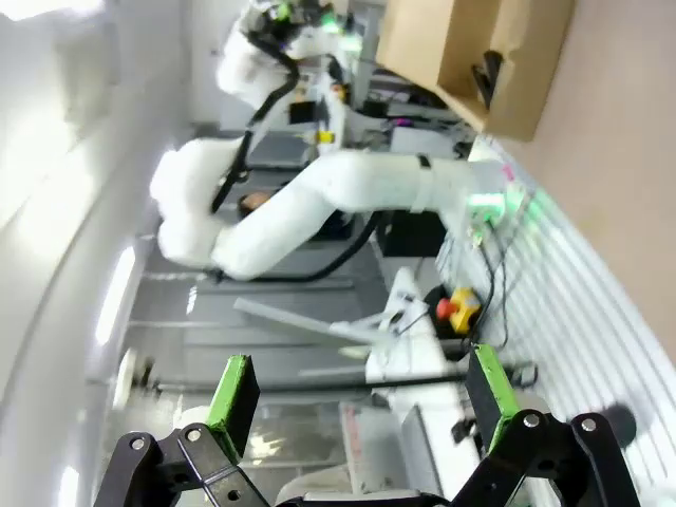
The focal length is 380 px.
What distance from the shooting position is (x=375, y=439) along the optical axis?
0.99m

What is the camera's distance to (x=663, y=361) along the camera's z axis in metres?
0.37

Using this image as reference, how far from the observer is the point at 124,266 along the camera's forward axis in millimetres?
3022

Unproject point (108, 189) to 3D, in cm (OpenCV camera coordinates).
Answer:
(-188.3, -59.7, 275.4)

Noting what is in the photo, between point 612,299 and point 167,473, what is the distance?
610mm

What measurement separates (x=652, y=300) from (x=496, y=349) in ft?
1.74

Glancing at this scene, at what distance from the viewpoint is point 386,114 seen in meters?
2.21

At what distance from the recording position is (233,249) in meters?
0.72

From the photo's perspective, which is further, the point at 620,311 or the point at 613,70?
the point at 620,311

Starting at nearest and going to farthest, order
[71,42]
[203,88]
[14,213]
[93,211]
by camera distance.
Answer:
1. [14,213]
2. [71,42]
3. [93,211]
4. [203,88]

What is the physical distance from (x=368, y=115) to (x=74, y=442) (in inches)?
113.61

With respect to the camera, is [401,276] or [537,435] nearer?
[537,435]

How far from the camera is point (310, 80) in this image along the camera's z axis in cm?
292.4

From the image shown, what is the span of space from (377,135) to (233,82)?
5.691 ft

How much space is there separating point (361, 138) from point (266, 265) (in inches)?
73.88

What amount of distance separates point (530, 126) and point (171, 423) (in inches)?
105.71

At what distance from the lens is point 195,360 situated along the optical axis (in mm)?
2912

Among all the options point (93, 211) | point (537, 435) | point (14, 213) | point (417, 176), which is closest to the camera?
point (537, 435)

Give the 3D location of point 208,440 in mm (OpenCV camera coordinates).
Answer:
(-34, 48, 91)

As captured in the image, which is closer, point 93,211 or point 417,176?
point 417,176

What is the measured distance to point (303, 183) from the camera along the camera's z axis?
72.3 centimetres

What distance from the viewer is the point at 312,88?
296.1cm

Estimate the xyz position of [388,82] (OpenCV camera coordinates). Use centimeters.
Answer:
(29.2, -103.1, 204.8)
